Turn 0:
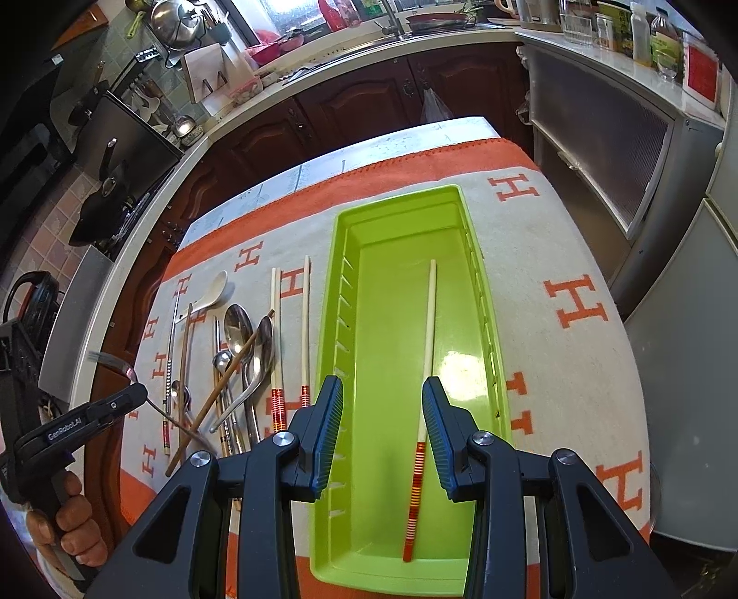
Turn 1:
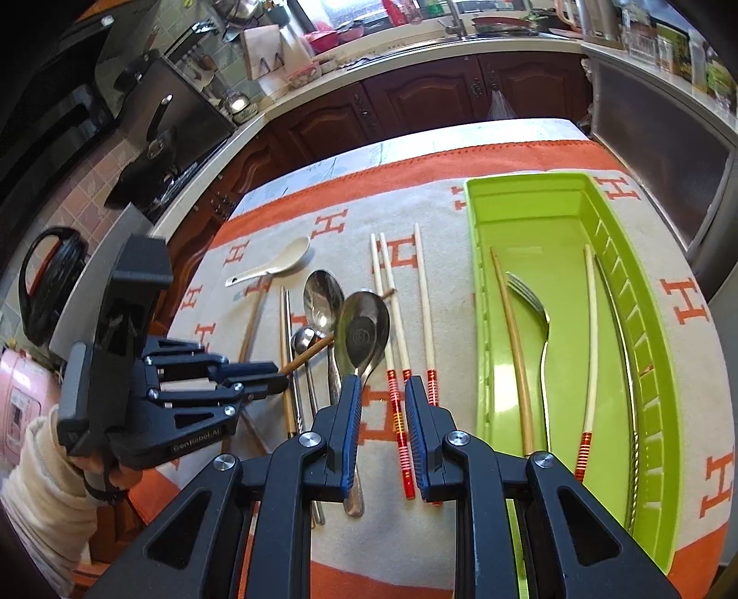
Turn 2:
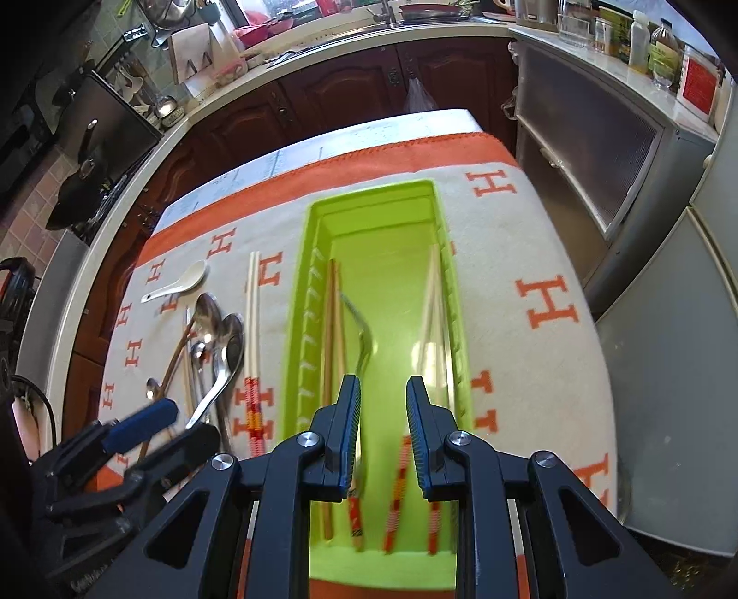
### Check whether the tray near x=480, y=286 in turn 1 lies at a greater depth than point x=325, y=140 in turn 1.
No

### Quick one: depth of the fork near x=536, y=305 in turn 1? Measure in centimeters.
17.8 cm

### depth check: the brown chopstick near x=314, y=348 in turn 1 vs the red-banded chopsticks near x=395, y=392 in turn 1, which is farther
The brown chopstick

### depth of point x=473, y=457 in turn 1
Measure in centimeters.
6.9 cm

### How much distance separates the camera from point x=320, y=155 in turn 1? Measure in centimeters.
89.3 cm

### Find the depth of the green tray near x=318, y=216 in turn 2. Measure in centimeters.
25.5 cm

